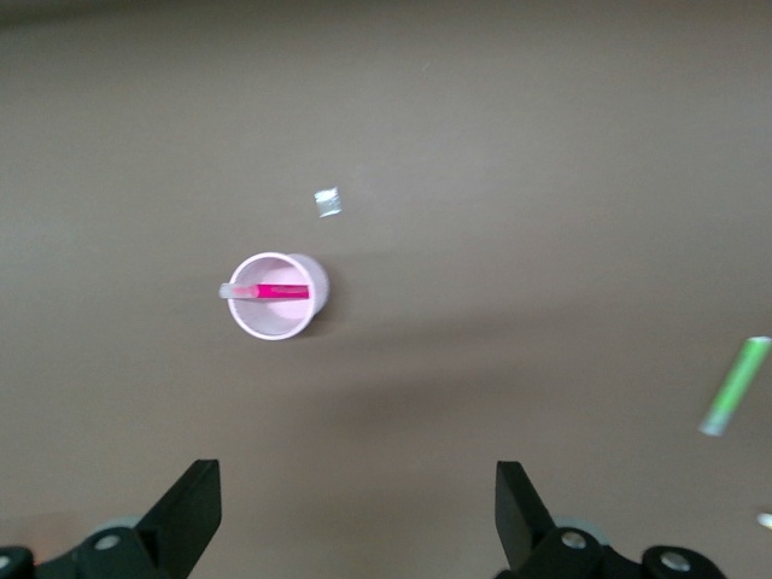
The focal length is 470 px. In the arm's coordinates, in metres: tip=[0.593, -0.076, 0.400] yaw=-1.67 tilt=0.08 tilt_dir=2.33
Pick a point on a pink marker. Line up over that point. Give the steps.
Pink marker: at (229, 290)
Going straight down, the gripper lands at: (398, 296)
Offset right in the picture ~ -0.165 m
Offset up in the picture ~ 0.025 m
Picture right, in the arm's axes = (cos(yaw), sin(yaw)) = (cos(-1.67), sin(-1.67)) = (-0.099, -0.995)
Picture up, in the arm's axes = (-sin(yaw), cos(yaw)) = (0.995, -0.099)
Move = offset right * picture right + offset up * picture up = -0.165 * (-0.099, -0.995) + 0.025 * (0.995, -0.099) = (0.041, 0.162) m
New position = tip + move = (0.593, -0.076) + (0.041, 0.162) = (0.634, 0.086) m
Length of the move = sqrt(0.041**2 + 0.162**2) = 0.167 m
Lined up before the move (within 0.02 m)? 0.167 >= 0.02, so no
